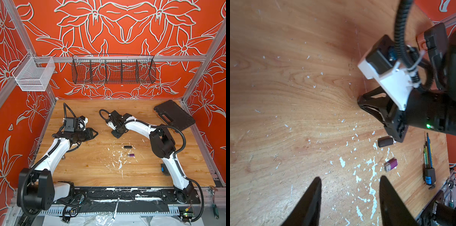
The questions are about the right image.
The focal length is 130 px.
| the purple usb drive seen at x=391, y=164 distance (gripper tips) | 26.7 centimetres |
